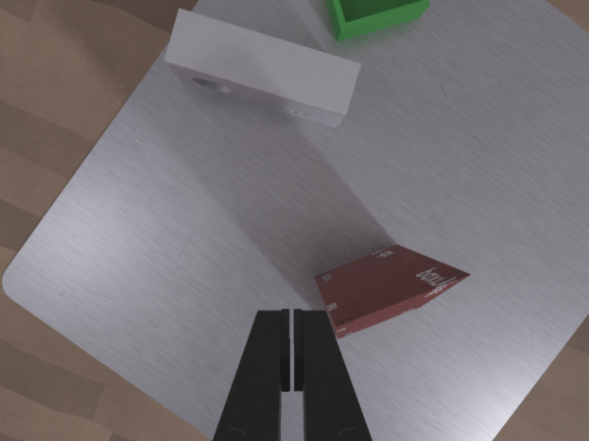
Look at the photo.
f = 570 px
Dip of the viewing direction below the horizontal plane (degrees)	87°
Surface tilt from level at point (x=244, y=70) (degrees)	0°
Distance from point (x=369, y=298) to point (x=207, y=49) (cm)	14 cm
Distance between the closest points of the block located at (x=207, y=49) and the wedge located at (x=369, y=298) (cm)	7 cm
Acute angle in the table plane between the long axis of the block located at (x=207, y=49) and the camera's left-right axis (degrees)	17°
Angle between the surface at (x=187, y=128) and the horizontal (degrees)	0°
